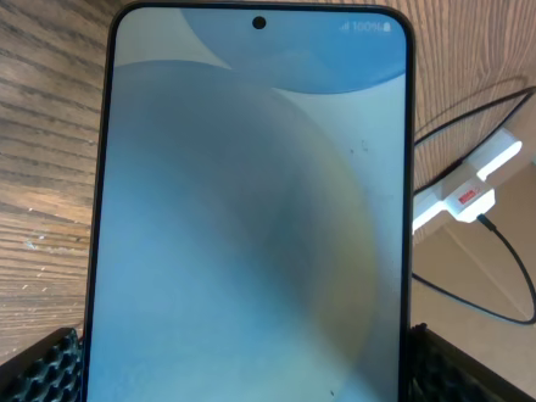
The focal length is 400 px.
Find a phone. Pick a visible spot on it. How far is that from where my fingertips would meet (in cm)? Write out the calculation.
Where the fingertips would meet: pixel (228, 350), depth ≈ 9.5 cm
Phone: pixel (249, 305), depth ≈ 8.5 cm
Ahead = object depth − fingertip depth = 8.5 − 9.5 = -1.0 cm
Right of the fingertips ≈ 0.5 cm
Down from the fingertips ≈ -1.3 cm
Total distance = √(ahead² + right² + down²) = √((-1.0)² + 0.5² + (-1.3)²) = 1.7 cm
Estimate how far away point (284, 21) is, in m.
0.082
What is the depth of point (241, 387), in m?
0.087
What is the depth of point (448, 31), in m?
0.213
